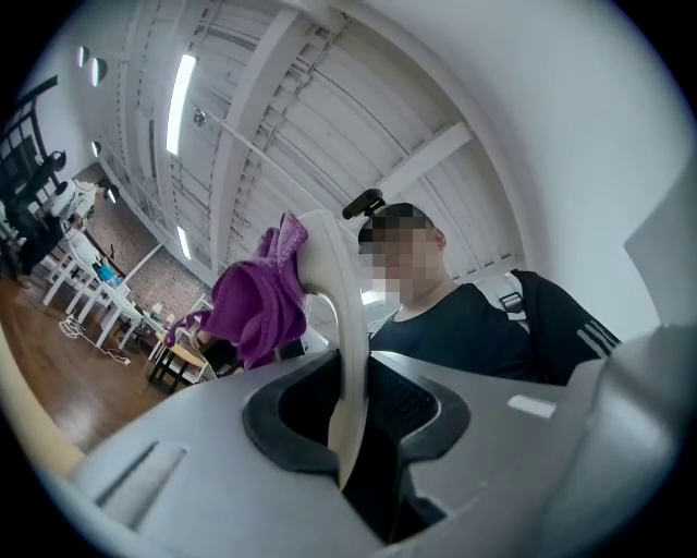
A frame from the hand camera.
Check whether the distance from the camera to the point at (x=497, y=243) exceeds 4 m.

Nope.

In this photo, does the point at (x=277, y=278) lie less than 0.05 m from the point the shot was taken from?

Nope.

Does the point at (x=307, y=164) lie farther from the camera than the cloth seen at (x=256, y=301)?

Yep.

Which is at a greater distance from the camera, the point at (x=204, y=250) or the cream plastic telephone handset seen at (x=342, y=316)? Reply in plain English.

The point at (x=204, y=250), it's more distant.

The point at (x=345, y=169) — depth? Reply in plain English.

That's 1.54 m.

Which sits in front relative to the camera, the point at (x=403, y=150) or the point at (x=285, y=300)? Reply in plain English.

The point at (x=285, y=300) is nearer the lens.

